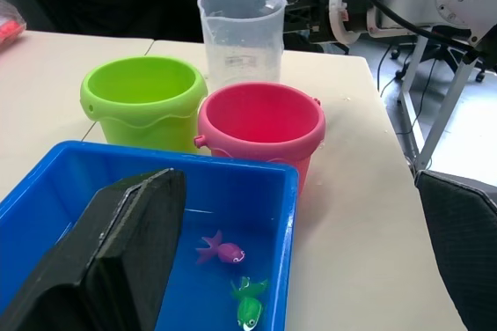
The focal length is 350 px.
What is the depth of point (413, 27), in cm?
31.1
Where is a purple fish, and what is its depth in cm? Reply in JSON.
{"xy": [230, 252], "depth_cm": 28.0}
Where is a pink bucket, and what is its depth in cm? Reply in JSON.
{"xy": [262, 121], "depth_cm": 35.3}
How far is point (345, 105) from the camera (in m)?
0.51
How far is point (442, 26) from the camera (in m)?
0.32
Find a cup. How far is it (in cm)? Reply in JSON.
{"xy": [235, 53], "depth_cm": 38.7}
